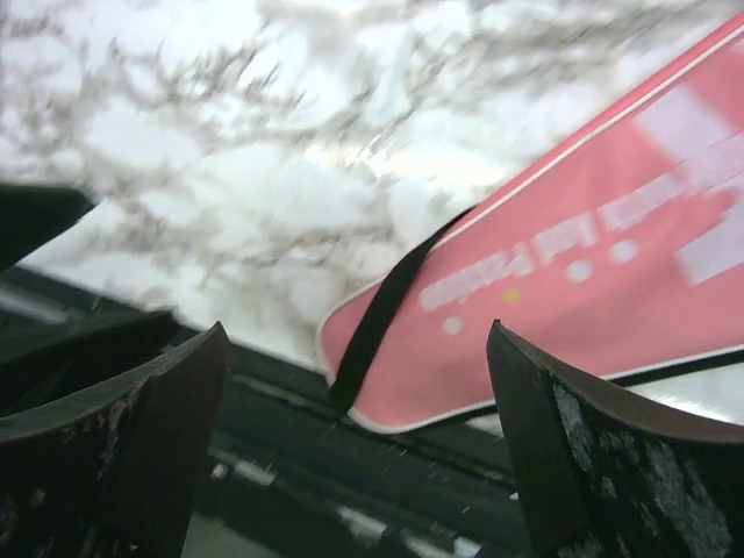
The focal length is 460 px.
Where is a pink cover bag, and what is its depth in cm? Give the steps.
Location: (606, 255)
Opposite edges: (516, 176), (654, 368)
Apparent size = √((654 − 516)² + (368 − 176)²) = 236 px
Physical size ≈ 13.3 cm
Depth = focal length × physical size / apparent size = 460 × 13.3 / 236 = 25.9 cm
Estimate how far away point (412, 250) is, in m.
0.297
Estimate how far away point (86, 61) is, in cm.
40.6
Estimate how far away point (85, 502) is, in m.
0.077
